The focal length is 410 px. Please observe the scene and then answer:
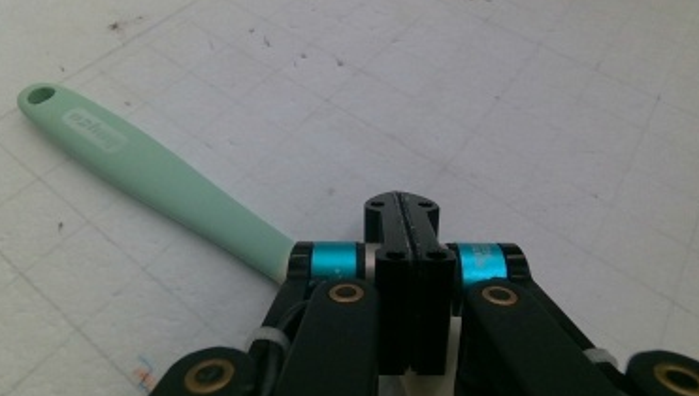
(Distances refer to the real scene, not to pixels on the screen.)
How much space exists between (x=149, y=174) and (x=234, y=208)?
0.092 ft

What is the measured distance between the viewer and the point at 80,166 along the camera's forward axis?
12.6cm

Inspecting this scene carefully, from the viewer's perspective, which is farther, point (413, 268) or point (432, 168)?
point (432, 168)

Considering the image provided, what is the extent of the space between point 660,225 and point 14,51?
22.9 cm

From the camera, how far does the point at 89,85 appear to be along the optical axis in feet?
0.475

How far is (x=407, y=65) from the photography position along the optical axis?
0.516 ft

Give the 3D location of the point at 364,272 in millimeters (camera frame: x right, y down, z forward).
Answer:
(3, 14, 78)

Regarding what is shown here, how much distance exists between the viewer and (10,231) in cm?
11.3

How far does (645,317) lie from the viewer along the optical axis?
0.349 ft

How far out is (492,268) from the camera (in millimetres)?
77

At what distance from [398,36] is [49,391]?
0.158 meters

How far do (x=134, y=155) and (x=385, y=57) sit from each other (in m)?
0.096

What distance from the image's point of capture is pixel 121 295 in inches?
4.12

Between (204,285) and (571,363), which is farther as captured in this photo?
(204,285)

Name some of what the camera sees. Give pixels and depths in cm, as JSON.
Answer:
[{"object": "mint-green handle", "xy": [147, 176], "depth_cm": 12.0}]

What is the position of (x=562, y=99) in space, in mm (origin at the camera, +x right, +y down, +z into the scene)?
(79, -37, 151)

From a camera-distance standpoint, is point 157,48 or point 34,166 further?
point 157,48

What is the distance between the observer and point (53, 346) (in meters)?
0.097
